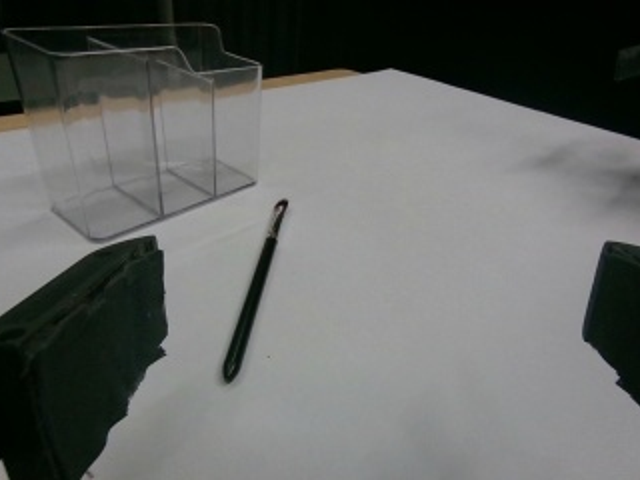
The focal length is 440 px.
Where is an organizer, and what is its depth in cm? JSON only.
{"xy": [141, 97], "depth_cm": 22.7}
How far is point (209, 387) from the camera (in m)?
0.175
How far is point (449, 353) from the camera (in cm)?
20.8
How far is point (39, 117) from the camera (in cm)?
22.6
